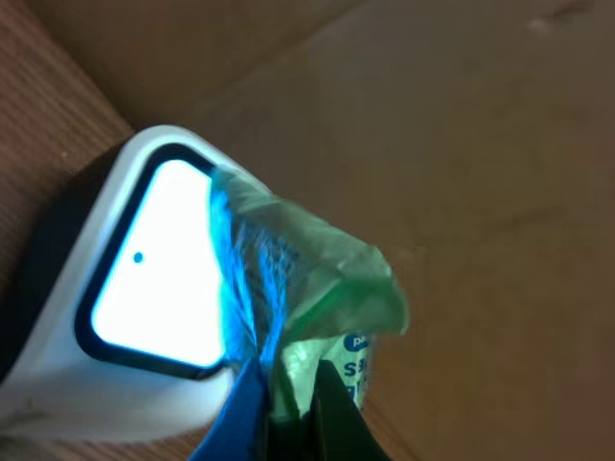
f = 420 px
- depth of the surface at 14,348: 0.136 metres
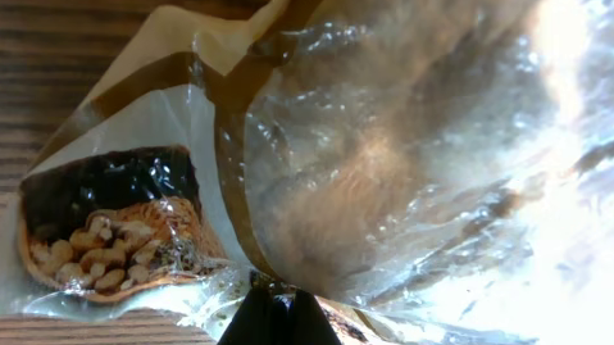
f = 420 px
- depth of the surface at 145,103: 0.071 metres
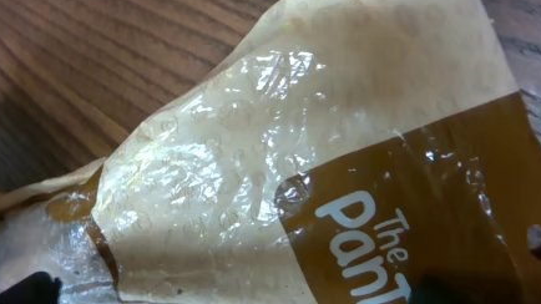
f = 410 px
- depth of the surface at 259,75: 0.099 metres
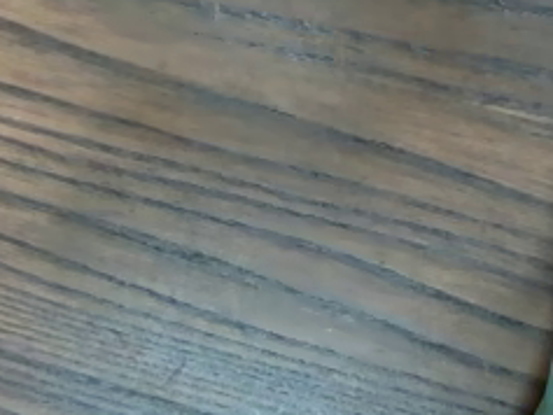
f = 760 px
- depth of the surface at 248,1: 0.125 metres
